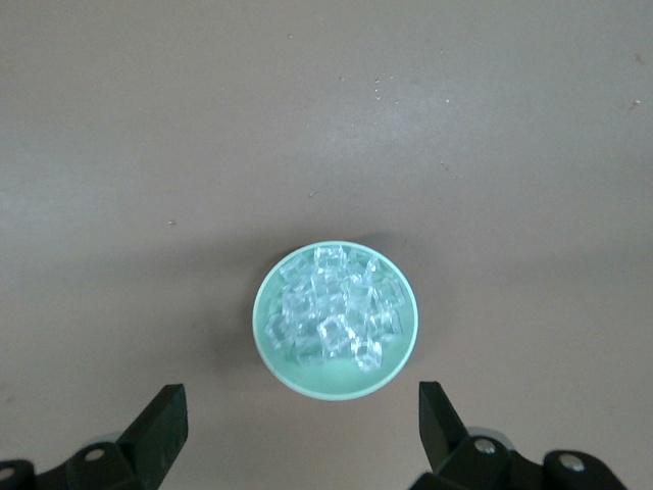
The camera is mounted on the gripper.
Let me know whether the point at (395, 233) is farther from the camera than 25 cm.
Yes.
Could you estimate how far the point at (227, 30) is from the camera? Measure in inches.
About 13.1 in.
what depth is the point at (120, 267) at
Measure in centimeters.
About 36.9 cm.
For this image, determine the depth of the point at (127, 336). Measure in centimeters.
About 38.0 cm.
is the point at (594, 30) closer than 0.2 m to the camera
No.
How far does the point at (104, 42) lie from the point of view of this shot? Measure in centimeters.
About 33.6 cm.
